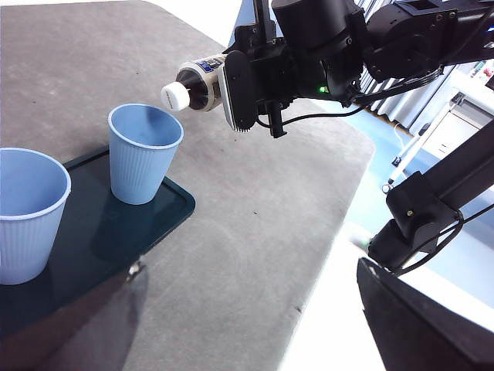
Suppose the dark tray at (105, 233) gets nudged to the left in the picture; would it end up more centred? no
If the camera pans steadily, which direction, right or left, keeps the dark tray at (105, 233) in view the longest? left
